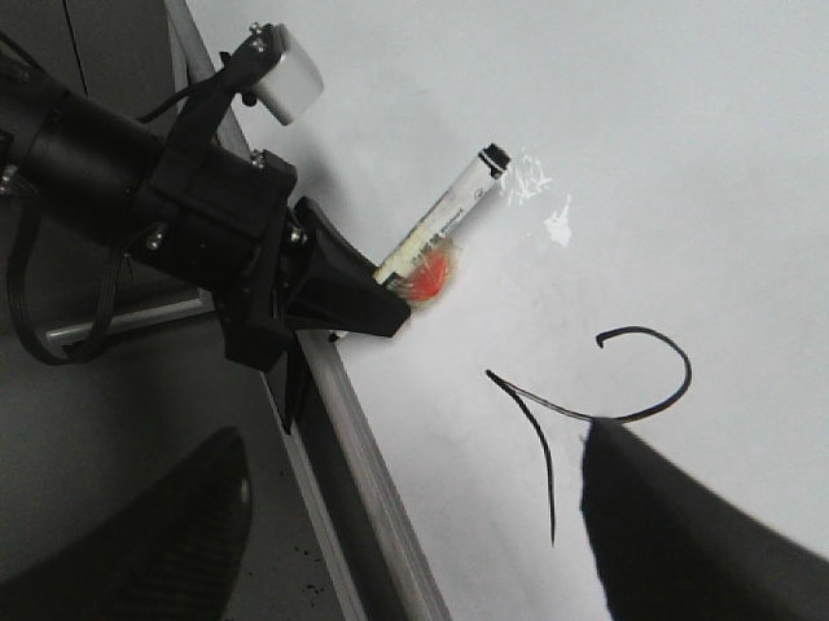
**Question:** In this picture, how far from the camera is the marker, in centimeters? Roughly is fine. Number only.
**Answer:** 31

